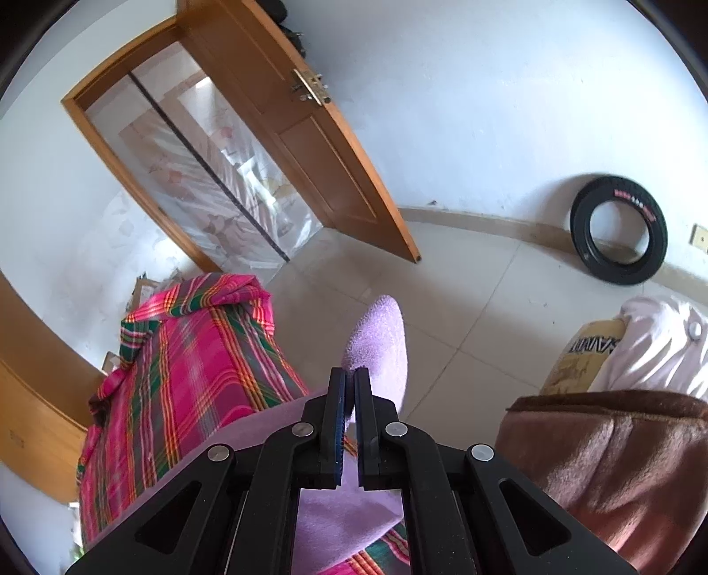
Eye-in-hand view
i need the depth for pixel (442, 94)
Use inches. 29 inches
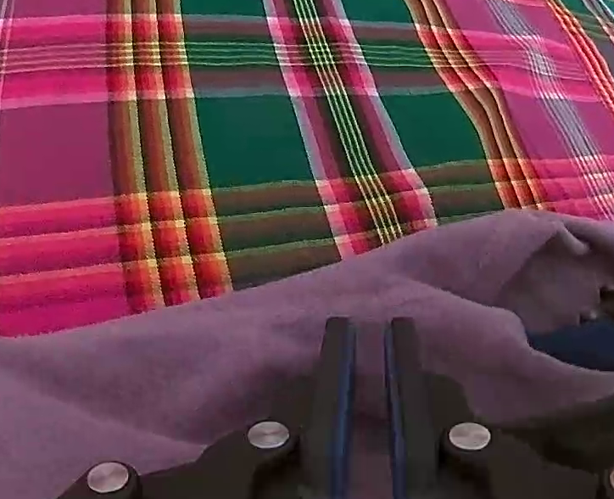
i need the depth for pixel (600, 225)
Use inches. 7 inches
